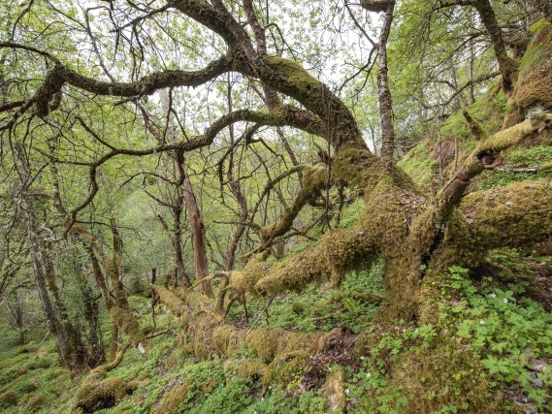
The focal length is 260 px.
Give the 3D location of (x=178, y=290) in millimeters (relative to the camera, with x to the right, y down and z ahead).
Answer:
(-2878, 2463, 7897)

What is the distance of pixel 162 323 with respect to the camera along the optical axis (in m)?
10.3

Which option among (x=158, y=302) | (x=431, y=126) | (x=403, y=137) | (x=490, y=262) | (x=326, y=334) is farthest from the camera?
(x=403, y=137)

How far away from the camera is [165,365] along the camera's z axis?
5.74m

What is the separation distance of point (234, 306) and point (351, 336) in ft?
15.7

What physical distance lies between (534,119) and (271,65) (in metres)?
2.89

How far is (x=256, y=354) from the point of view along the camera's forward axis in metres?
3.53

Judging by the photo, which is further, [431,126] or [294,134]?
[431,126]

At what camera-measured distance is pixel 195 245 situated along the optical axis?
722 cm

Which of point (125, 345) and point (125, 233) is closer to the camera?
point (125, 345)

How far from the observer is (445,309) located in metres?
1.97

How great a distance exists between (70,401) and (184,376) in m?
4.80

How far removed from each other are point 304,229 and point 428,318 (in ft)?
9.03

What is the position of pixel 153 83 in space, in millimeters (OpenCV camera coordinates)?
(-1460, -1478, 3216)

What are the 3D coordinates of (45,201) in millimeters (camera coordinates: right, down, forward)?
(-7587, -193, 8938)

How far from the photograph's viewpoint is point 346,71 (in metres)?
8.54

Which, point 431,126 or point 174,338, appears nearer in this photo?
point 174,338

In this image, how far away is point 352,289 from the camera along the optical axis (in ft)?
14.7

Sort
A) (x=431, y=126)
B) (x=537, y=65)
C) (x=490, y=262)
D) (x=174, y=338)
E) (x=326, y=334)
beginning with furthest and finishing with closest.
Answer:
(x=431, y=126) → (x=174, y=338) → (x=537, y=65) → (x=326, y=334) → (x=490, y=262)

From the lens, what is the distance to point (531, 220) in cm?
194

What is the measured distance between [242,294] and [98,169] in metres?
5.91

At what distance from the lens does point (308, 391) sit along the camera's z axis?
2514mm

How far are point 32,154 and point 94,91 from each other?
6.17 metres
